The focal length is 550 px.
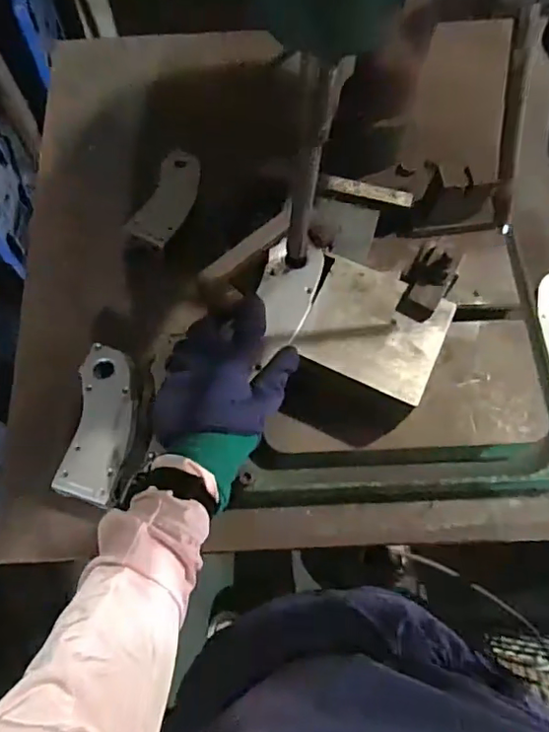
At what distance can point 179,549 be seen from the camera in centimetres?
39.1

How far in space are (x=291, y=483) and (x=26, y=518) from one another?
30.3 cm

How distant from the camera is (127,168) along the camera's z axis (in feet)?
2.532

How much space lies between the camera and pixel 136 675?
1.106ft

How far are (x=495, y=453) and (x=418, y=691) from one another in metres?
0.353

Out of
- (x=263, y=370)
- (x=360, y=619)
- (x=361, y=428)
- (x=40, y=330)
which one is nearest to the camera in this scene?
(x=360, y=619)

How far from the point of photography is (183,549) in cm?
39.3

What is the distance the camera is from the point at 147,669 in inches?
13.59

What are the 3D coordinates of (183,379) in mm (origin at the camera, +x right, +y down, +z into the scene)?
(-79, 11, 473)

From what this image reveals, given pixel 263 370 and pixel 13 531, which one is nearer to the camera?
pixel 263 370

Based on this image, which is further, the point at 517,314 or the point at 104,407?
the point at 517,314

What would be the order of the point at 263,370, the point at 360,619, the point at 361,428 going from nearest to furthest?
1. the point at 360,619
2. the point at 263,370
3. the point at 361,428

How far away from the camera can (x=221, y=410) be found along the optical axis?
1.489 feet

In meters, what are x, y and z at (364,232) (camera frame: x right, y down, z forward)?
(0.101, -0.152, 0.630)

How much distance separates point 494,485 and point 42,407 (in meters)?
0.516

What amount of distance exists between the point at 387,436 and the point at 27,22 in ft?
3.256

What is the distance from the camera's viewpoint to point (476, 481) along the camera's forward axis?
0.597 m

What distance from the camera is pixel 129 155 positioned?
0.774 metres

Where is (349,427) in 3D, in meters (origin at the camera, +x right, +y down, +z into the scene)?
(0.077, 0.064, 0.582)

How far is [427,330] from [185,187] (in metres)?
0.397

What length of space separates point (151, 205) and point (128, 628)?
1.776 ft

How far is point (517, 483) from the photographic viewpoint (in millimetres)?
601

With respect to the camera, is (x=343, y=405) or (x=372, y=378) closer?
(x=372, y=378)
